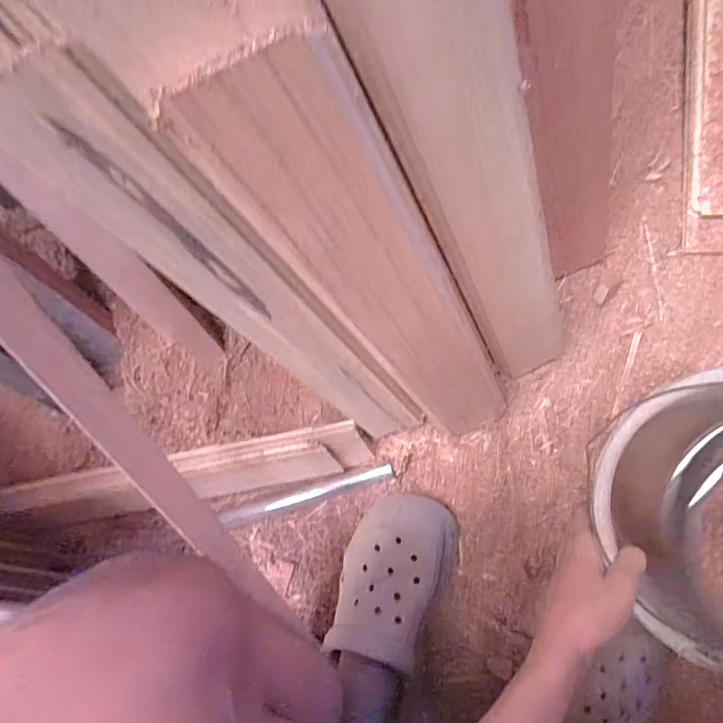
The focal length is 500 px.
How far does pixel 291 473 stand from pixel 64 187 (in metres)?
0.37

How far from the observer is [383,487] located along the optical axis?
1.865ft

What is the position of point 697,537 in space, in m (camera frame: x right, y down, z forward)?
(0.248, 0.131, 0.328)

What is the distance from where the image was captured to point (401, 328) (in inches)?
13.32

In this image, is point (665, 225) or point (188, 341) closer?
point (665, 225)

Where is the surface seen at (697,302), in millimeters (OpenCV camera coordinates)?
(362, -62, 492)

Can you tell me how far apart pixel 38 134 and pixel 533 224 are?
26.8 cm

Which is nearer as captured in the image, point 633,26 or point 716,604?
point 716,604

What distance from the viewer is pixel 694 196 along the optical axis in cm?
48.3

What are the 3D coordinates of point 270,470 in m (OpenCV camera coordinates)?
(-0.093, 0.123, 0.569)

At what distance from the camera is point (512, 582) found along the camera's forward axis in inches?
20.66

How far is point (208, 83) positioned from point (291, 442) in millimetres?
397

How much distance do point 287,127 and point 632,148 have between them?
466mm

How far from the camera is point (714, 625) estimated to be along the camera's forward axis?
33.0 centimetres

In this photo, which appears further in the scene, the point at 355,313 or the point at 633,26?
the point at 633,26

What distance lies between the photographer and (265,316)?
370 mm

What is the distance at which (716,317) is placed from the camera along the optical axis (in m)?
0.49

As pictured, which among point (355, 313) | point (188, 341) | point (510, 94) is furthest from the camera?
point (188, 341)

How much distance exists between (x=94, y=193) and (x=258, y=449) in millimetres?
326

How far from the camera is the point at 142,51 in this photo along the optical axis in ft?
0.64

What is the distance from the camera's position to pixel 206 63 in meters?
0.20

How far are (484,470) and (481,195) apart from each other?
0.32 metres

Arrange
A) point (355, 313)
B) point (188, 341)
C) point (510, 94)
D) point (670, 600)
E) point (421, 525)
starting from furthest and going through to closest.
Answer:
point (188, 341)
point (421, 525)
point (670, 600)
point (355, 313)
point (510, 94)
